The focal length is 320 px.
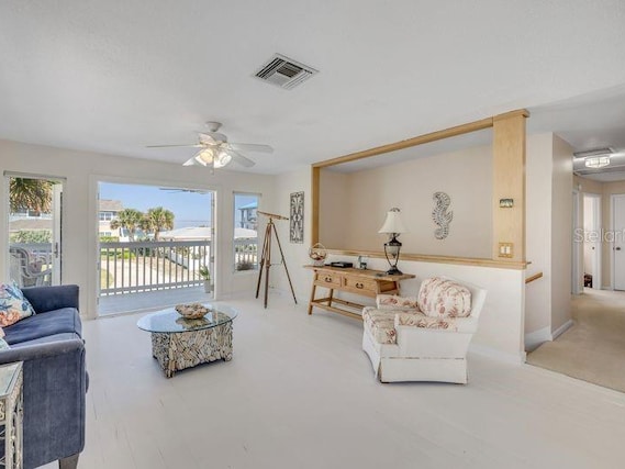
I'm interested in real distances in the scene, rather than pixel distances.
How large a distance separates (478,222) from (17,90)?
5100mm

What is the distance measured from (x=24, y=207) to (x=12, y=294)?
78.9 inches

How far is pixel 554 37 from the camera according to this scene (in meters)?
1.89

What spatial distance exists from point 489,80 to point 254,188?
176 inches

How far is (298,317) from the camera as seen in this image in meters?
4.61

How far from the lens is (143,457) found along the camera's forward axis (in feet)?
5.79

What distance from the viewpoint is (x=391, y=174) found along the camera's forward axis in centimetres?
556

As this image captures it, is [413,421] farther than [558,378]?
No

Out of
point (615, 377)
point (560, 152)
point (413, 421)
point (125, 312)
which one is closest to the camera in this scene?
point (413, 421)

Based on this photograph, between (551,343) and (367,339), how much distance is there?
2.20 m

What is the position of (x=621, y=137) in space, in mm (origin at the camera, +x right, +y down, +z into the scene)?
(3644, -1143, 3895)

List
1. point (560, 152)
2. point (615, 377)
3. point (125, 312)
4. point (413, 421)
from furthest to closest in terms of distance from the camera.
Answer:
1. point (125, 312)
2. point (560, 152)
3. point (615, 377)
4. point (413, 421)

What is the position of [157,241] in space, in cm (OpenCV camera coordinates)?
(-304, 13, 624)

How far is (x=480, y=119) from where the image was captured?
3.25 metres

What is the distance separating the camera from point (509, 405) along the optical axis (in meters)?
2.35

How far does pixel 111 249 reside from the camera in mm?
5757

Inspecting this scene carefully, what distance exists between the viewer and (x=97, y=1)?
155cm

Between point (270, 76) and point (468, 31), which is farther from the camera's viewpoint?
point (270, 76)

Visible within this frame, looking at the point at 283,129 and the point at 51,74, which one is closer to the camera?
the point at 51,74

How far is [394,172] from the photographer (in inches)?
217

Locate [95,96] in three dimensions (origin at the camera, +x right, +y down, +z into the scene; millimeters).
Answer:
(-1814, -1154, 2644)

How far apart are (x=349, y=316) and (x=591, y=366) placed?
242 centimetres

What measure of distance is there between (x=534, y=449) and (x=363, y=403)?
102 centimetres
